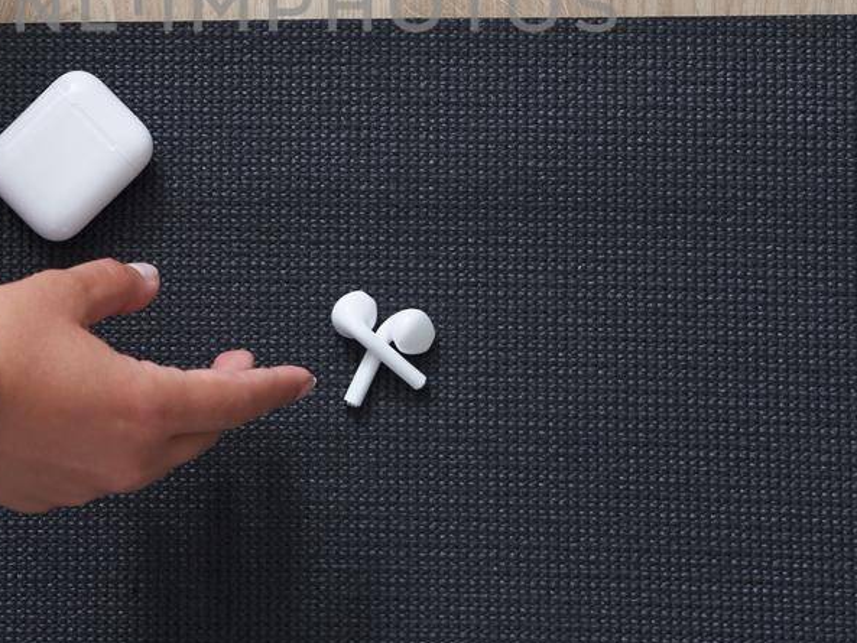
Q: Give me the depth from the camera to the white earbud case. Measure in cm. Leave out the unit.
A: 80
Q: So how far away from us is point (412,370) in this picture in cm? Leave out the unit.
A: 80
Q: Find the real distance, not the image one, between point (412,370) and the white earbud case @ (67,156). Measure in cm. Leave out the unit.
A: 14
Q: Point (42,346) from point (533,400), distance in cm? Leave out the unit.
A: 19
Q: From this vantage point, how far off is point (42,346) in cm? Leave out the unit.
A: 71
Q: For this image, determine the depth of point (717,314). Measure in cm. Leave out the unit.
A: 81
